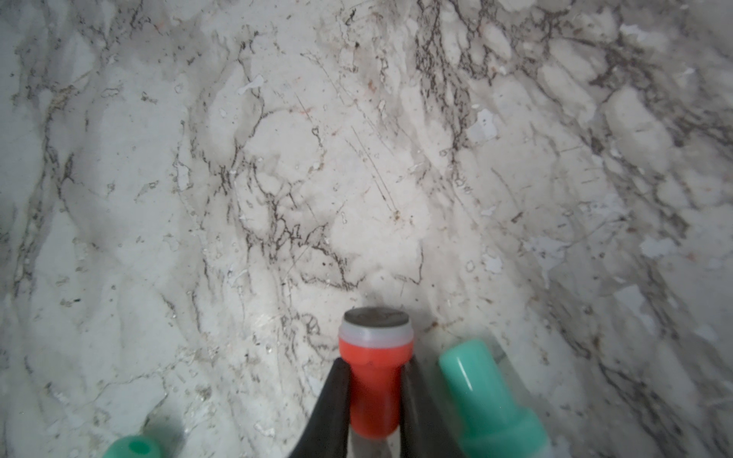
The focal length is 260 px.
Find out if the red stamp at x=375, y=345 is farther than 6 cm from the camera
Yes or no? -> yes
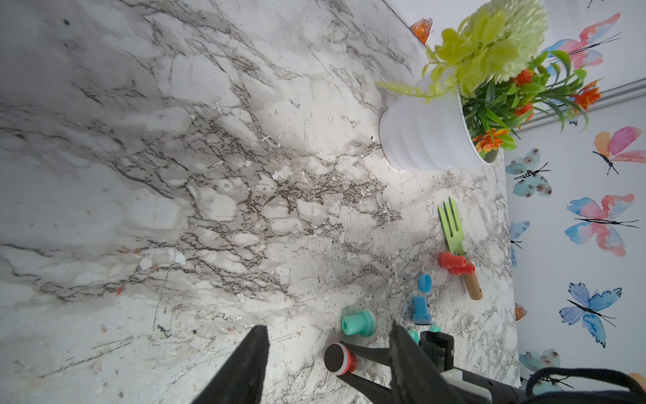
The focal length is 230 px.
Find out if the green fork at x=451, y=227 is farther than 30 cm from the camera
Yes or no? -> yes
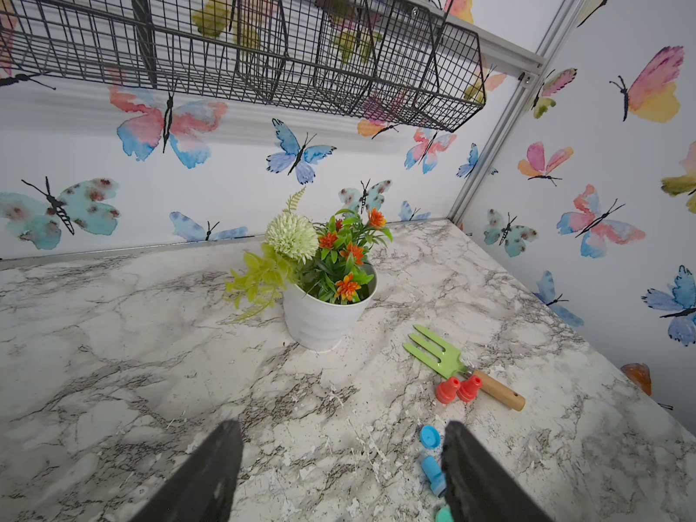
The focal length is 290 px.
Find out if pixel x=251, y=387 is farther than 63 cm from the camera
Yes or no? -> no
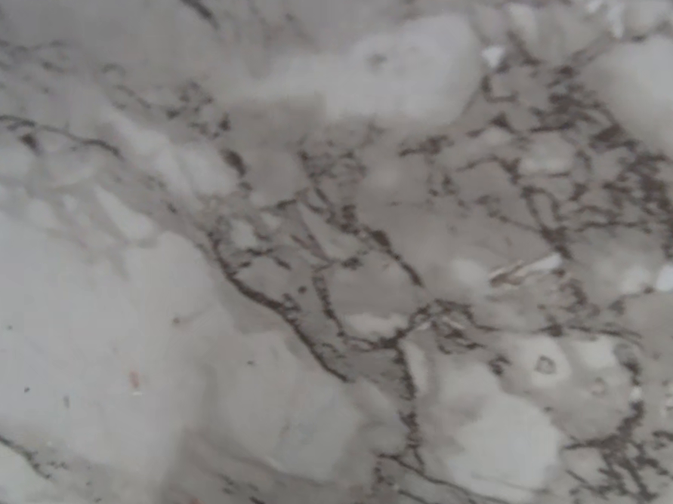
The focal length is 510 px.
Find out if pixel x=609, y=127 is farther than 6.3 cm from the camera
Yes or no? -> yes
